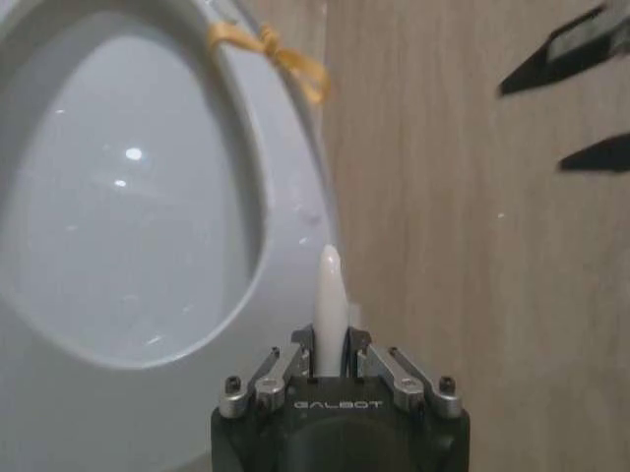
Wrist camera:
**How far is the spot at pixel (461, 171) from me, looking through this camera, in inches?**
Approximately 23.9 inches.

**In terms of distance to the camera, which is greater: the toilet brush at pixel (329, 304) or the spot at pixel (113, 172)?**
The spot at pixel (113, 172).

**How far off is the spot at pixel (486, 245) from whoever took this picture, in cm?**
Approximately 54.9 centimeters.

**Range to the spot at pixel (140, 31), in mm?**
Approximately 334 millimeters.

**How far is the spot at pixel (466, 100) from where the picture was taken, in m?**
Approximately 0.623 meters.

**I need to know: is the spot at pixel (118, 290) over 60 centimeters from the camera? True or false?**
False.

